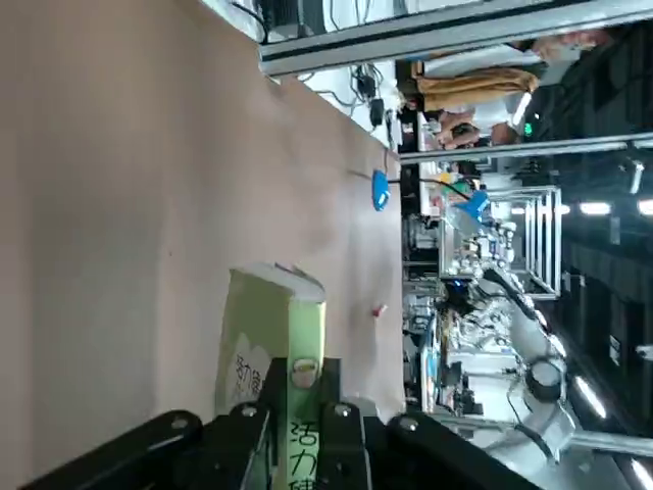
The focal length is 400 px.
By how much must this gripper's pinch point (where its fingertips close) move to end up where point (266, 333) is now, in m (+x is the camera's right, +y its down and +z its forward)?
(-0.019, -0.014, 0.020)

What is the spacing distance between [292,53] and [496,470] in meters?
0.619

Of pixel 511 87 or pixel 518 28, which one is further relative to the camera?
pixel 511 87

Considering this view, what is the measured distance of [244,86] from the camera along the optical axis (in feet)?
1.854

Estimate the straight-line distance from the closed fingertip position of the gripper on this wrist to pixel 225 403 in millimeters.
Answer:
66

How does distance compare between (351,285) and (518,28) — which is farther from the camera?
(351,285)

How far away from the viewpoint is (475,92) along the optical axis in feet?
6.573

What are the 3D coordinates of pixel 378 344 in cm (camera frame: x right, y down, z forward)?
(16.8, 31.6, 133.4)

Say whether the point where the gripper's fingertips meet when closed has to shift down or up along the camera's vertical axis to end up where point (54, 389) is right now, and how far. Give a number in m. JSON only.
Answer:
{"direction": "down", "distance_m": 0.058}

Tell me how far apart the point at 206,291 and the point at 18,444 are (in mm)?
231

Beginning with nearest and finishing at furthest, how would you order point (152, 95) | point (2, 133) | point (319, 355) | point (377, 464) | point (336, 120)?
point (377, 464)
point (319, 355)
point (2, 133)
point (152, 95)
point (336, 120)

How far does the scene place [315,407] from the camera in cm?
13.9

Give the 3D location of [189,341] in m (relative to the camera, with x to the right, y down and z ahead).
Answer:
(-0.160, 0.104, 0.454)

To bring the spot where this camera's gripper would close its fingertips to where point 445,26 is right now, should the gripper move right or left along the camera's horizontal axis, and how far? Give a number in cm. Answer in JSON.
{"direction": "right", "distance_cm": 16.2}

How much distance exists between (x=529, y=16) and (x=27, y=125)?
0.546 meters

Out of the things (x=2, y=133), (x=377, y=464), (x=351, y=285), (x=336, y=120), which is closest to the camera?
(x=377, y=464)

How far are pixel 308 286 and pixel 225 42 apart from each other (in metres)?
0.474

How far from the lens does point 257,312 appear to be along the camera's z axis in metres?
0.185

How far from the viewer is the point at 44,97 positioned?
30.1 centimetres

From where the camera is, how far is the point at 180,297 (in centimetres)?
44.0

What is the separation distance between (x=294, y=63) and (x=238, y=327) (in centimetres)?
50.9

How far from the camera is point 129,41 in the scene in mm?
375

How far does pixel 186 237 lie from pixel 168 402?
0.181 meters

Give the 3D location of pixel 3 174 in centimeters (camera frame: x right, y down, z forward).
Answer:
(-22.7, -5.4, 27.4)

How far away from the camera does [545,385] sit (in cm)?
92.7

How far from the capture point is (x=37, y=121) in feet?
0.972

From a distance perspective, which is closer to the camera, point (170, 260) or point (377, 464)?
point (377, 464)
